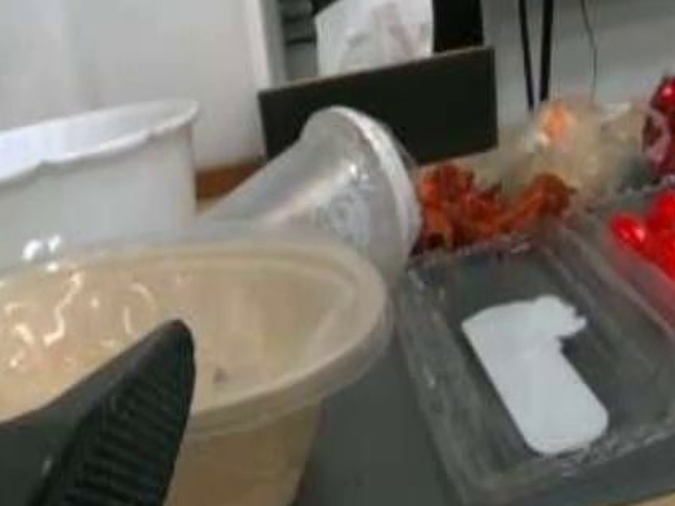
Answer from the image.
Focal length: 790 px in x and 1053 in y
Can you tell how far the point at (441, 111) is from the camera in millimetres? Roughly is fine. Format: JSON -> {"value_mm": 739}
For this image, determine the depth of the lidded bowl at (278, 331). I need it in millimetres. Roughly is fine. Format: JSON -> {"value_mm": 311}
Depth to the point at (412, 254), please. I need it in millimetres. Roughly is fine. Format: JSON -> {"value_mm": 467}
